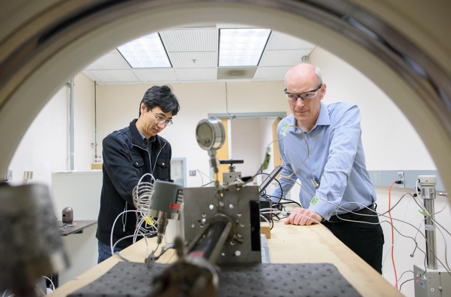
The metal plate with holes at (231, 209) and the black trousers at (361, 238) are 1.3 m apart.
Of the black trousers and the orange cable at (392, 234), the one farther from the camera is the orange cable.
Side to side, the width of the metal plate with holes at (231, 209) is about 0.3 m.
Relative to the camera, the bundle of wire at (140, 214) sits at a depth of 1.8 m.
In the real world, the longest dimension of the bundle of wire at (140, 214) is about 0.5 m.
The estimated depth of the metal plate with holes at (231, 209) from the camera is 1.3 m.
